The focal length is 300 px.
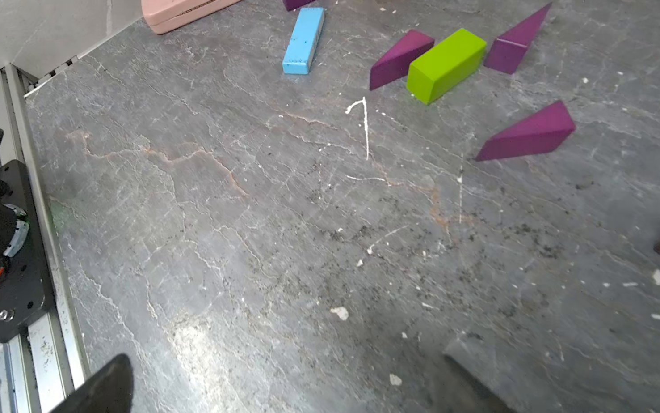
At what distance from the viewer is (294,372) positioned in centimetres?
21.6

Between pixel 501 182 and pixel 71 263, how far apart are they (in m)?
0.39

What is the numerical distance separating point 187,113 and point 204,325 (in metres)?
0.22

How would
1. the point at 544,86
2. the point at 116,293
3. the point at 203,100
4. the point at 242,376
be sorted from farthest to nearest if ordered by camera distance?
1. the point at 203,100
2. the point at 544,86
3. the point at 116,293
4. the point at 242,376

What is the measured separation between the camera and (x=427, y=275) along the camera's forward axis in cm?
23.7

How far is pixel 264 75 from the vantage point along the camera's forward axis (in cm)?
33.3

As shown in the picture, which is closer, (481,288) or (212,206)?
(481,288)

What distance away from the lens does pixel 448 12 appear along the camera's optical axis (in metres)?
0.34

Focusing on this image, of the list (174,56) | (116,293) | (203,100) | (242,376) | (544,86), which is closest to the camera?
(242,376)

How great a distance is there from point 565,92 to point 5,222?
0.53 m

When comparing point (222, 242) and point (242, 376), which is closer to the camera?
point (242, 376)

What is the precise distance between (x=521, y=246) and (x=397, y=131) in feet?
0.42

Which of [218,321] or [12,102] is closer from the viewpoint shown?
[218,321]

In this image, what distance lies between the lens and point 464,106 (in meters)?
0.29

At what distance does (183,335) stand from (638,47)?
1.490 ft

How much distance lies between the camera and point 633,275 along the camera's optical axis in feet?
0.76

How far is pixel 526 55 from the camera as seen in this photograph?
0.31 metres

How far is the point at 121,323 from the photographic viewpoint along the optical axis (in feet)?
0.77

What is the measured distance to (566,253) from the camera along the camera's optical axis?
239 mm

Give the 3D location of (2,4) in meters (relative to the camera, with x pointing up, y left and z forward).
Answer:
(0.270, 0.467, 0.358)

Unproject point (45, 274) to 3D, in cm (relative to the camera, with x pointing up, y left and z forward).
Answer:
(-6.1, 27.1, 25.2)

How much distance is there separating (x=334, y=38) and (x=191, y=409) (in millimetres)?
362

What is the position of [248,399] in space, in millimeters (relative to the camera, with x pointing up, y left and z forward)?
(-127, 59, 211)
